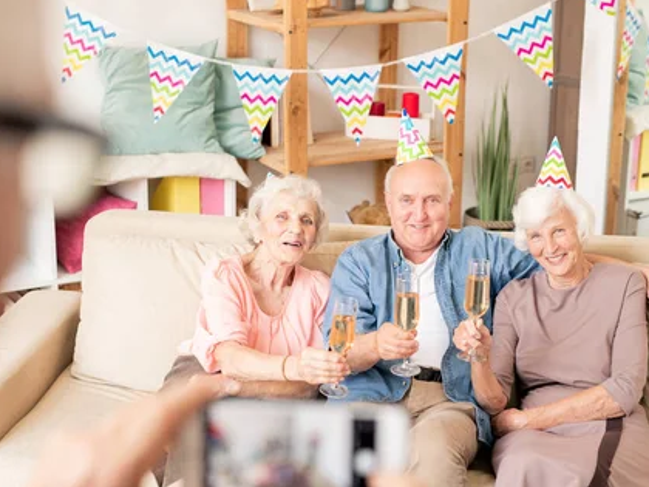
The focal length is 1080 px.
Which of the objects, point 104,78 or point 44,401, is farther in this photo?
point 104,78

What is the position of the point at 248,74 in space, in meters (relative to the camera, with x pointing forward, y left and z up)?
(3.51, 0.25, 0.55)

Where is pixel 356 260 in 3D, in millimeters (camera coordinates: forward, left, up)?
(2591, -76, -41)

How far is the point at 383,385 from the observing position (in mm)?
2519

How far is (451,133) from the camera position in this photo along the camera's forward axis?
4.00 metres

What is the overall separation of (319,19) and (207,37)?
1.75 feet

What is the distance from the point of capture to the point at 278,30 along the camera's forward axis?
3689 mm

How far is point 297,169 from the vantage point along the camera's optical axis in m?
3.80

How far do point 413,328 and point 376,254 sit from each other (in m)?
0.32

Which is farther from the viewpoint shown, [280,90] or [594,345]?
[280,90]

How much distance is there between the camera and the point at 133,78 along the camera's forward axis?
380 centimetres

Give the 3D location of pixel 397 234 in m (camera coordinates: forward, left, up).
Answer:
(2.65, -0.18, 0.02)

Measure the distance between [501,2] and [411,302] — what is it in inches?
109

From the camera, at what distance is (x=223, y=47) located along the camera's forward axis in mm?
4143

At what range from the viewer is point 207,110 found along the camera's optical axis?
12.6ft

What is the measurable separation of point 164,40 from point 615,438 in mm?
2389

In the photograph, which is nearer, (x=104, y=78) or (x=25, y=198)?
(x=25, y=198)

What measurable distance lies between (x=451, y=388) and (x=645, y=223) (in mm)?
1978

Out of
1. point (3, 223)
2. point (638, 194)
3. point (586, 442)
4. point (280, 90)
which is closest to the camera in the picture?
point (3, 223)

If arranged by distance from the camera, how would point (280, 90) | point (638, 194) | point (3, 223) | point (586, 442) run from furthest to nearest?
point (638, 194)
point (280, 90)
point (586, 442)
point (3, 223)

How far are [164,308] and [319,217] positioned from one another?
1.47 feet

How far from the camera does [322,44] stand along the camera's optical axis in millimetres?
4309

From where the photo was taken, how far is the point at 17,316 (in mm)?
2818
